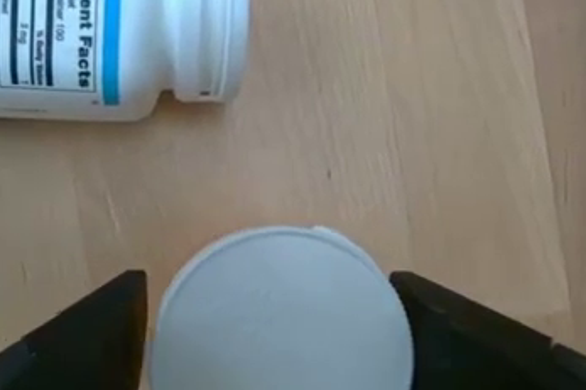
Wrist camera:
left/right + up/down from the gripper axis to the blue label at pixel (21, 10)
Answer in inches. left by 2 / up by 2
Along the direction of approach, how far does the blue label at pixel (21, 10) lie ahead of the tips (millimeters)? 26
